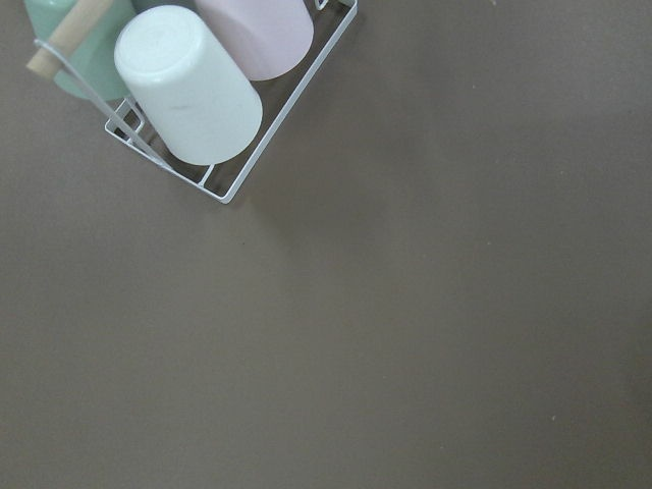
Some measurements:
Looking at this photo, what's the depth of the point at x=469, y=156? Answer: That's 41.4 cm.
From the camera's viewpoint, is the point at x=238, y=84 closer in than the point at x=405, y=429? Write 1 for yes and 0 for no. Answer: 1
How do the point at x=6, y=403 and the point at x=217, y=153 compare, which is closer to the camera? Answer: The point at x=217, y=153 is nearer.
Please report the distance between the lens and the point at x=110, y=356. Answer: It's about 39.2 cm away.
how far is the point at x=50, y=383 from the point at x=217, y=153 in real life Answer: Roughly 24.3 cm.
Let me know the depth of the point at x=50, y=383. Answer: Depth: 39.0 cm.
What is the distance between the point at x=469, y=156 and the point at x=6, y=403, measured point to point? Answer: About 44.1 cm.
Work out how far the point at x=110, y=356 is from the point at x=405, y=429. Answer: About 24.8 cm, straight-line.
